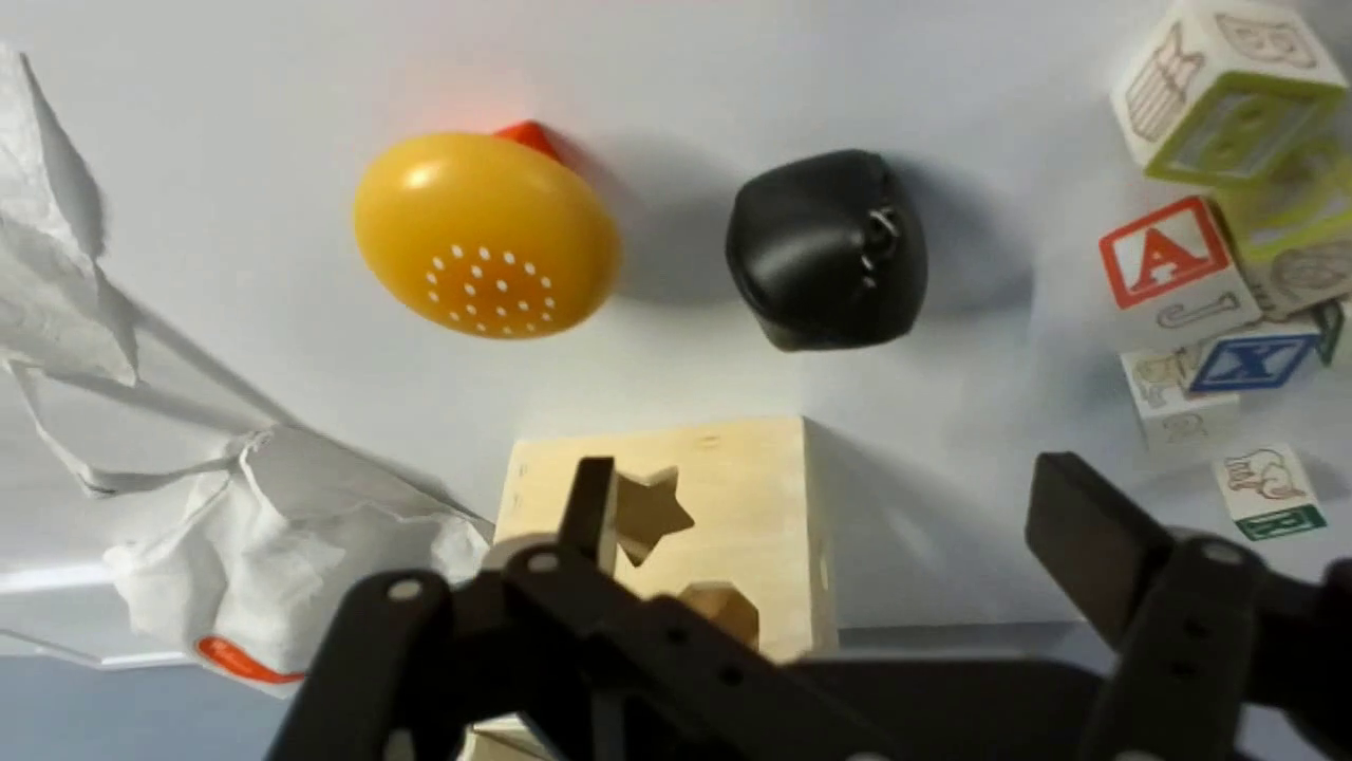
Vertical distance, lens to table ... 0.19 meters
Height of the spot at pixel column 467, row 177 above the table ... 0.04 meters
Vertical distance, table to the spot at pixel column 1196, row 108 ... 0.03 meters
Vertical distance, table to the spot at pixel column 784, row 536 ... 0.06 meters
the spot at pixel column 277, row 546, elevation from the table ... 0.04 meters
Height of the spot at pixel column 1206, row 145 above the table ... 0.03 meters
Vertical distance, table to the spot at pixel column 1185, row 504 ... 0.00 meters
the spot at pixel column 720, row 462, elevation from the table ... 0.02 meters
